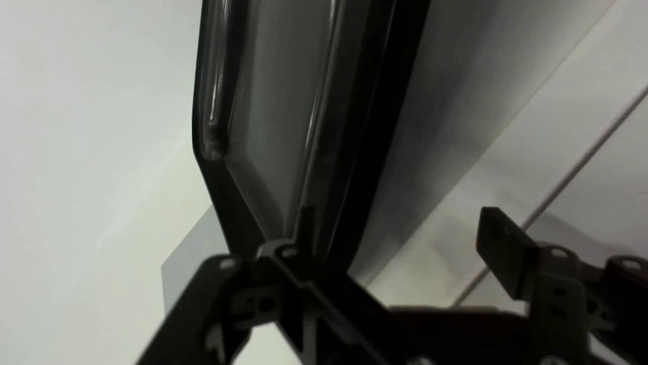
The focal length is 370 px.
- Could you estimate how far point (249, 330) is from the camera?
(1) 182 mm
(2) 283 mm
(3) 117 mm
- 3
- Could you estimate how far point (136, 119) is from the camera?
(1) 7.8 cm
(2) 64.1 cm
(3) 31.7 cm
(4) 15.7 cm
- 2
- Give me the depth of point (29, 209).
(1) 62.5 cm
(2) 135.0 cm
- 1
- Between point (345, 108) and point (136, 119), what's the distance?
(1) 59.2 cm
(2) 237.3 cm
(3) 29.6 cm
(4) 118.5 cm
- 1
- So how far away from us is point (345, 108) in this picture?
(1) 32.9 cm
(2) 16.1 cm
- 2
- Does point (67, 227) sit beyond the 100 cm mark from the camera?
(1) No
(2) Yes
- 1
